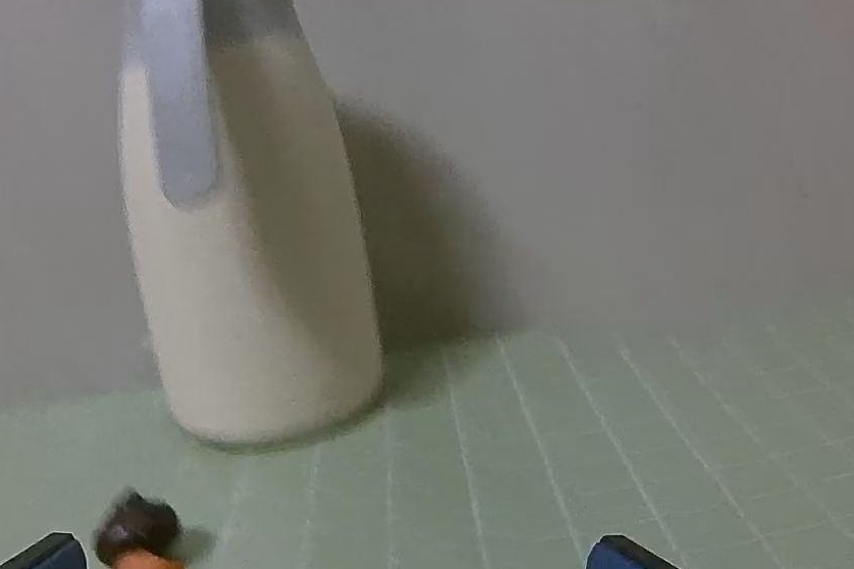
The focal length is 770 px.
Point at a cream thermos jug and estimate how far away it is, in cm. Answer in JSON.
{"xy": [206, 161], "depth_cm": 31.0}
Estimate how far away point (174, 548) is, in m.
0.331
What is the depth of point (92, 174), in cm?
52.3
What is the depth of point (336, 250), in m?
0.389
